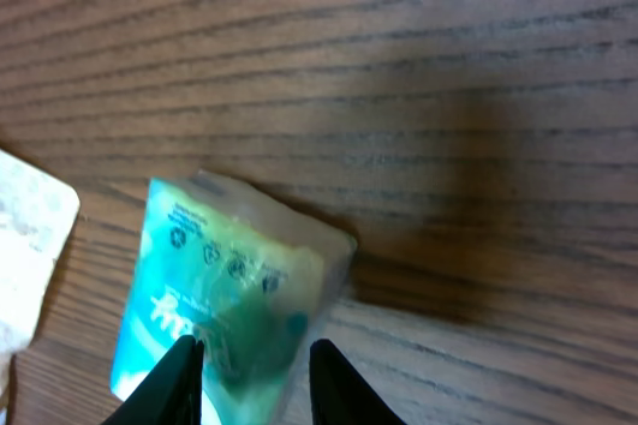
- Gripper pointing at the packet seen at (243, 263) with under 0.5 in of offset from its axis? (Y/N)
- N.
